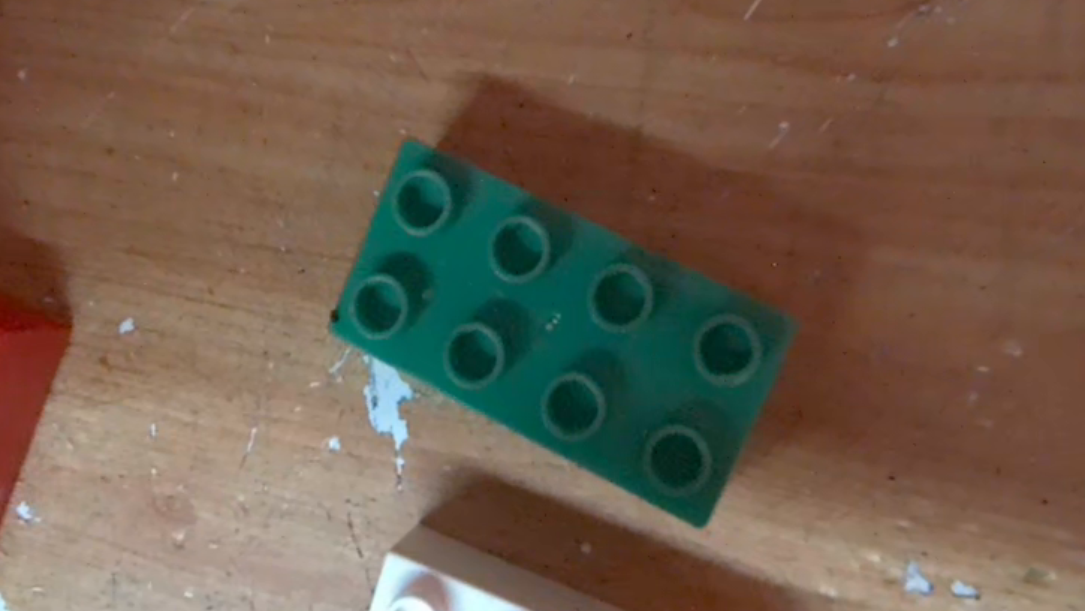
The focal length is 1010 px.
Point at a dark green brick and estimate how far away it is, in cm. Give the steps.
Position in the image: (588, 343)
Opposite edges: (365, 240), (752, 426)
Size in the image = √((752 - 365)² + (426 - 240)²) = 429 px
Actual size ≈ 6.3 cm
Depth = focal length · actual size / size in the image = 1010 · 6.3 / 429 = 14.8 cm
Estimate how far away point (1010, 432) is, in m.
0.15
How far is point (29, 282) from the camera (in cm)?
19.5
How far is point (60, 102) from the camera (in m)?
0.19
